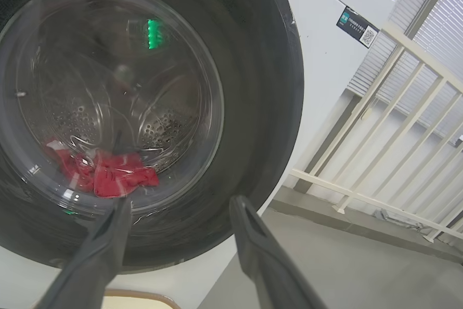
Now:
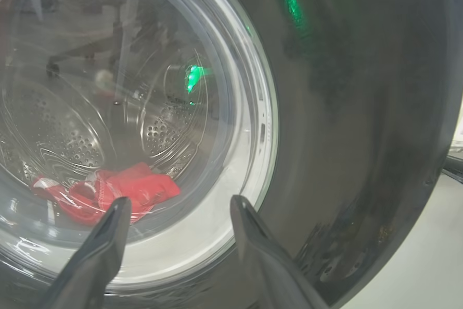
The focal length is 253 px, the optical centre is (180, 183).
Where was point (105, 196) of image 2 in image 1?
[100, 171]
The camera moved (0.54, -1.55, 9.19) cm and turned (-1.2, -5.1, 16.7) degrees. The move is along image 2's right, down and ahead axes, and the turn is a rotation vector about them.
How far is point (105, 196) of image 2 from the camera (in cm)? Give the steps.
In image 1: (100, 171)
Lens distortion: small
Without the rotation = (100, 171) rotated by (1.2, 5.1, -16.7) degrees = (123, 186)
Parallax in x = 123 - 105 = 18 px
Pixels from centre = 123 - 180 = -57 px
Depth = (focal length · move right - pixels from centre · move ahead) / parallax = (253 · 0.54 - (-57) · 9.19) / 18 = (136.62 - (-523.83)) / 18 = 660.45 / 18 = 36.7 cm
